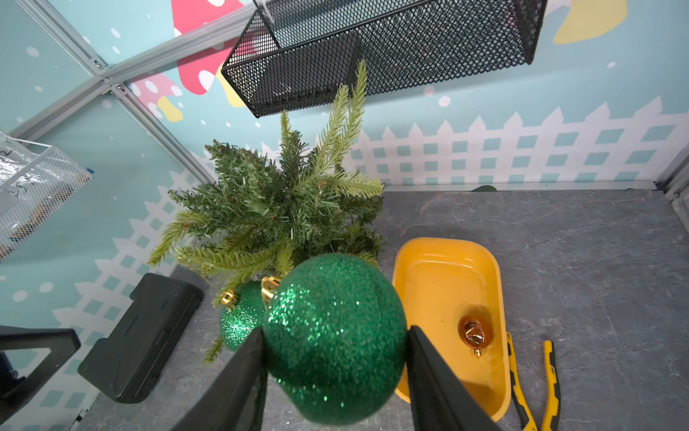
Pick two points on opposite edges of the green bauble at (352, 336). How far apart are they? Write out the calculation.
Actual size ≈ 4.7 cm
Edge pixels: (266, 345), (406, 332)
Size in the image = √((406 - 266)² + (345 - 332)²) = 141 px
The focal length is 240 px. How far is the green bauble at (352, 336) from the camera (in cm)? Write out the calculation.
Depth = focal length × actual size / size in the image = 240 × 4.7 / 141 = 8.0 cm
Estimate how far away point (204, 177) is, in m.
0.882
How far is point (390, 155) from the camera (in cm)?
60.2
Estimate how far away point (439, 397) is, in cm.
6.1
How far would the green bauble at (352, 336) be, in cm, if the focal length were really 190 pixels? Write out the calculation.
Depth = focal length × actual size / size in the image = 190 × 4.7 / 141 = 6.3 cm
